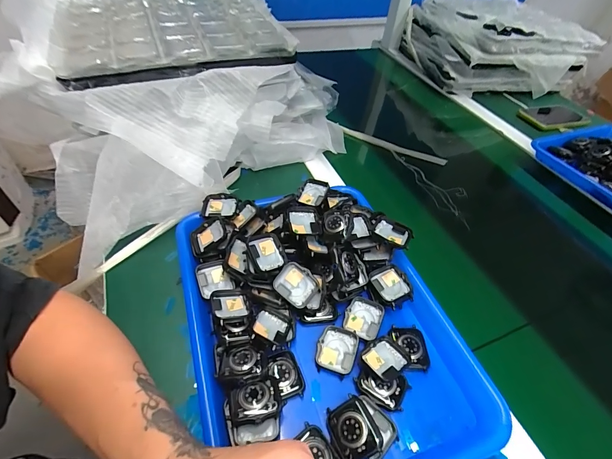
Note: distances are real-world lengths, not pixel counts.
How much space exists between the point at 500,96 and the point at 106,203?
86.1cm

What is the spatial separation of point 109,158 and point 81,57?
0.440 feet

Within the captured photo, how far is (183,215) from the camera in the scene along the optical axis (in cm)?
40.4

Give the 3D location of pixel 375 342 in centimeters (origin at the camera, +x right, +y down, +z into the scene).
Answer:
(7.0, 11.3, 32.3)

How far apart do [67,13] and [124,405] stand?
1.818ft

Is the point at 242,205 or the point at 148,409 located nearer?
the point at 148,409

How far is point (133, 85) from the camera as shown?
367 millimetres

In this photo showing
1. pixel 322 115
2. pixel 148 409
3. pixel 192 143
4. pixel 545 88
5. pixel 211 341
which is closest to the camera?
pixel 148 409

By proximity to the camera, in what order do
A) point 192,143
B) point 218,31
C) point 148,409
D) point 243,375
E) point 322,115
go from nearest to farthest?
point 148,409 < point 243,375 < point 192,143 < point 218,31 < point 322,115

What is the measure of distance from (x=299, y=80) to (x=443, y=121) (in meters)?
0.436

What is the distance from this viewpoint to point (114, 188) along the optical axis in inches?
15.05

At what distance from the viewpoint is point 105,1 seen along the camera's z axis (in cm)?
53.5

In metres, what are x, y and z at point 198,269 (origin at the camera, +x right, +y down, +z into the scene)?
(-0.118, 0.044, 0.356)

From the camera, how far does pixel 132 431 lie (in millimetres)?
207

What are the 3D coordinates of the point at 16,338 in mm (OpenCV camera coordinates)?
(-234, 88, 262)

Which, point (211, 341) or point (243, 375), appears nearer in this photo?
point (243, 375)

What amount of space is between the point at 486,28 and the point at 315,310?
702 millimetres

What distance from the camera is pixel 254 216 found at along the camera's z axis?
0.388 metres

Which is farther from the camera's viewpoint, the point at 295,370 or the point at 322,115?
the point at 322,115

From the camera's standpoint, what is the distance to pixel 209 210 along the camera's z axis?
1.338 feet

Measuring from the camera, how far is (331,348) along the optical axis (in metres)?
0.328

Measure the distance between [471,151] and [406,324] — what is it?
714 mm

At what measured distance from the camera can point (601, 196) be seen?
50.0 cm
